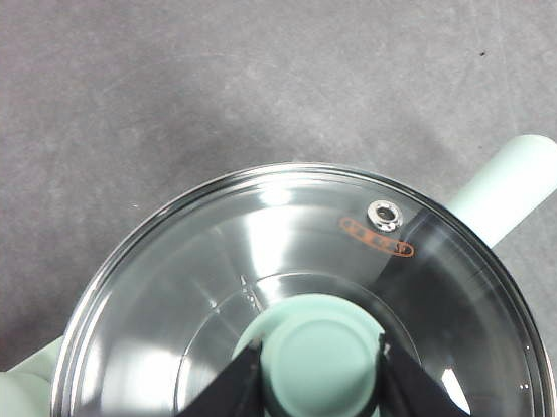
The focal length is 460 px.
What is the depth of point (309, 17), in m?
0.38
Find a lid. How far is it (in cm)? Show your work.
Position in the image: (216, 266)
Edges: (71, 322), (532, 322)
Apparent size = 532 - 71 = 461 px
Real size: about 15.1 cm
Depth = focal length * real size / apparent size = 460 * 15.1 / 461 = 15.1 cm
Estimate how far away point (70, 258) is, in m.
0.30
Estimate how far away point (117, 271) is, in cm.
15.1
